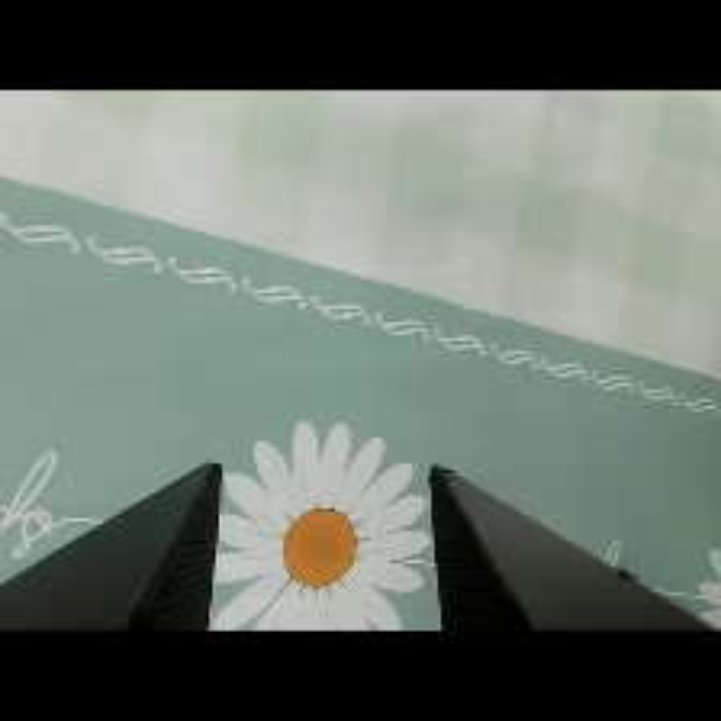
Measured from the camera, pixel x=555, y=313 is 0.42 meters away.
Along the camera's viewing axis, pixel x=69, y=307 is 0.32 meters out.
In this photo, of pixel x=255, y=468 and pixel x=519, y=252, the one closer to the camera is pixel x=255, y=468.
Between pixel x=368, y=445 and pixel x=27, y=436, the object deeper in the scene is pixel x=368, y=445.
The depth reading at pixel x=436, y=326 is 0.40 meters.
